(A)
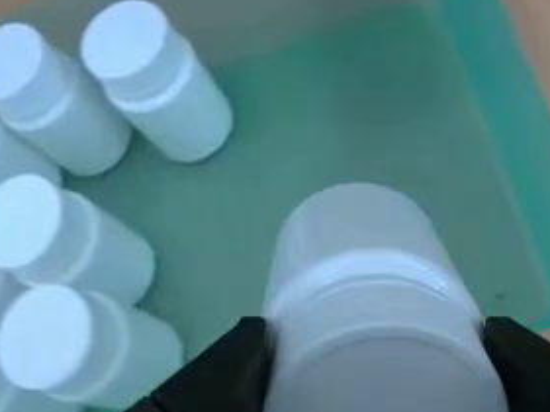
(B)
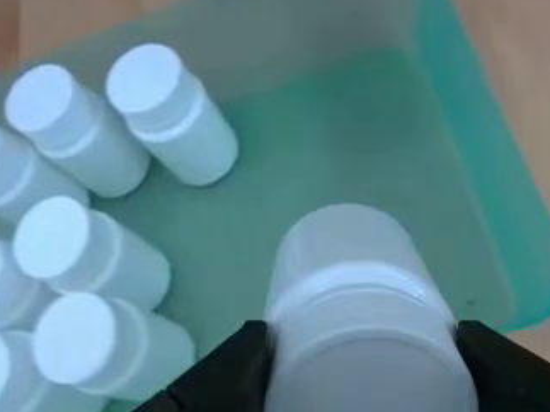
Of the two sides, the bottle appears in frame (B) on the left.
